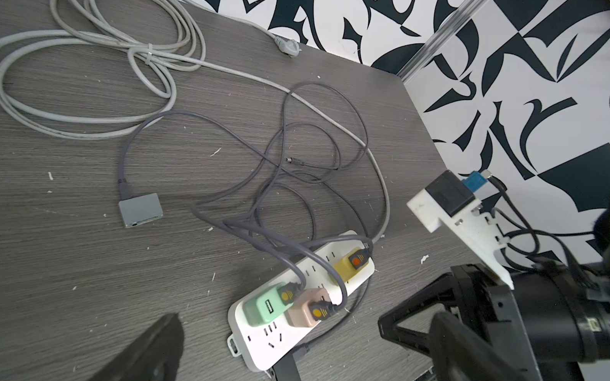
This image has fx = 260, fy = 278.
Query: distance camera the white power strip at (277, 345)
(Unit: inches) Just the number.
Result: 11.5
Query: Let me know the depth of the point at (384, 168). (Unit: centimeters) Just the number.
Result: 60.6
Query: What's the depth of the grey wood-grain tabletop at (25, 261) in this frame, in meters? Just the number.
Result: 0.238
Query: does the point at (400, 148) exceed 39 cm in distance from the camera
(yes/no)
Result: Yes.
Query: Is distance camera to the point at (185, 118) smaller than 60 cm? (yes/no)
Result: Yes.
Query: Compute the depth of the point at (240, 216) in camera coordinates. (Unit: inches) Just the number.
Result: 14.4
